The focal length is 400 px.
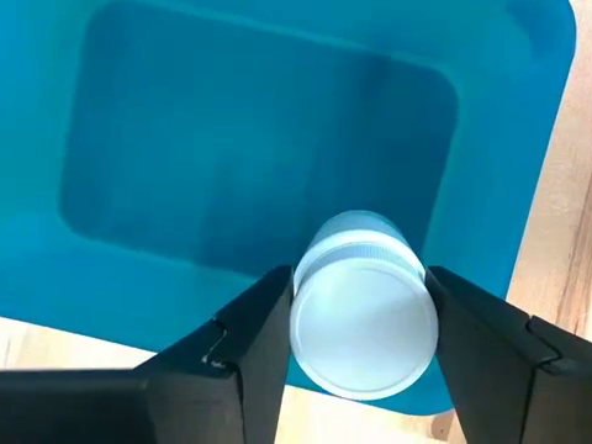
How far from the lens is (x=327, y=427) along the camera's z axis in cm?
18.9

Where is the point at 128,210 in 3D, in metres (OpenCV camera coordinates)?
(-0.075, -0.005, 0.188)

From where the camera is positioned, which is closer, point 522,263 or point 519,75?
point 519,75

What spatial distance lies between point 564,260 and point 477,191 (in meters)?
0.051

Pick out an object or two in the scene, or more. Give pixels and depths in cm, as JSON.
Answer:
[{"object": "white pill bottle", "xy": [364, 323], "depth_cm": 9.6}]

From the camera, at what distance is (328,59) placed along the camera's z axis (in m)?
0.172

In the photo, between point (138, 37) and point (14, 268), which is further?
point (138, 37)

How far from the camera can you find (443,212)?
0.172 meters

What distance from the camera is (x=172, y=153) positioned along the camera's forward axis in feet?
0.604

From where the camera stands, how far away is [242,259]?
18.5cm

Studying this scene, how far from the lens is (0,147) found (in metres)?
0.157

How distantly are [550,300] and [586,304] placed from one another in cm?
1.6

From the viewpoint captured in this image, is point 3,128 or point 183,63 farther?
point 183,63

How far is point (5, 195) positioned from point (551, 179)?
0.224 meters

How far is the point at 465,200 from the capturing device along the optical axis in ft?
0.558

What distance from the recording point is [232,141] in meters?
0.181

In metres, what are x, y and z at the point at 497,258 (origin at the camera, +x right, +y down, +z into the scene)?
(0.059, 0.011, 0.114)

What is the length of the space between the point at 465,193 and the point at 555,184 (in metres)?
0.041
